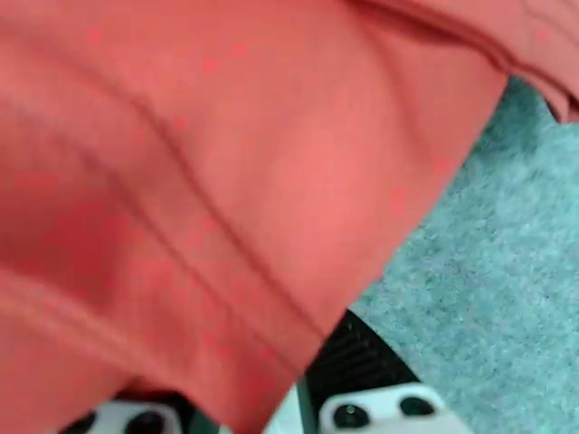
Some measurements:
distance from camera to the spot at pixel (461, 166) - 13.5cm
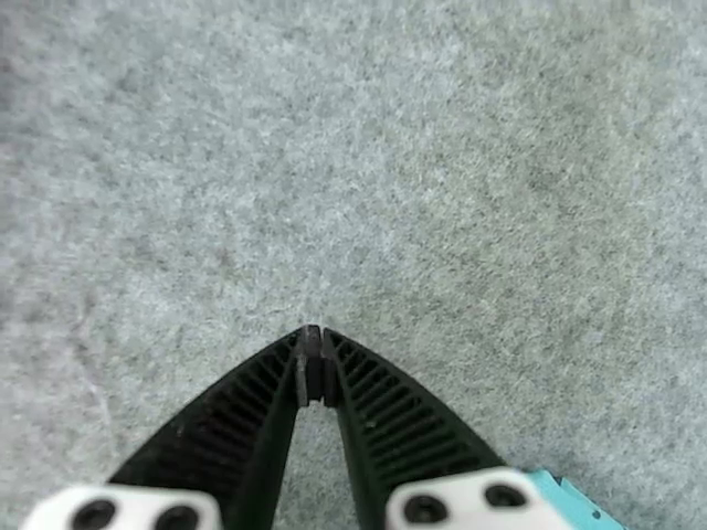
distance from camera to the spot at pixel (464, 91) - 15.5cm
